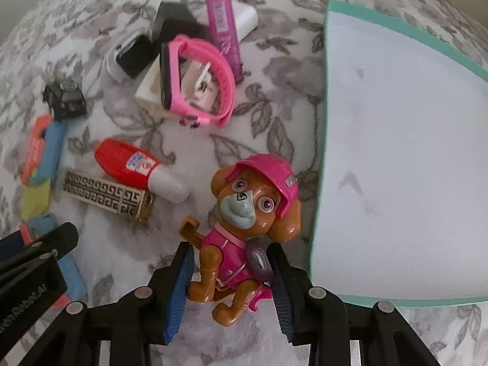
Is the 10 mm finger gap too small to fit the red bottle seen at (130, 164)?
1: Yes 2: No
1: Yes
I need the image direction: is the red bottle seen at (130, 164) up or down from the black toy car seen at (65, 97) in this shot?
1: up 2: down
2: down
